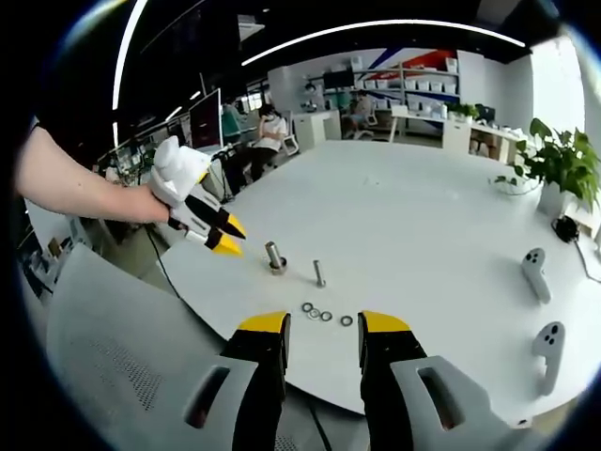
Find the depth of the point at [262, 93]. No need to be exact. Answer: 509 centimetres
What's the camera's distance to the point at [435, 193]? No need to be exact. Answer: 53 centimetres
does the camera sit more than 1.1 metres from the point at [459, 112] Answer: Yes
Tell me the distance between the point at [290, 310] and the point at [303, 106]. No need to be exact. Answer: 616 centimetres
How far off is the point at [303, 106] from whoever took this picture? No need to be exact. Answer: 520 centimetres
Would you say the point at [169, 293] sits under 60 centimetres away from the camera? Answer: Yes
